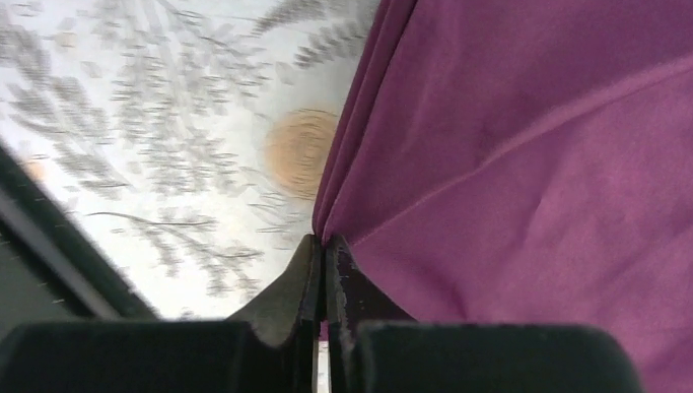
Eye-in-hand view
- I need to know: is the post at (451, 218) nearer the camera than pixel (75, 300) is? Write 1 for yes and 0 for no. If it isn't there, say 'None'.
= None
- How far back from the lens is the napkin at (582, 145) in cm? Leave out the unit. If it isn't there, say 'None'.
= 16.8
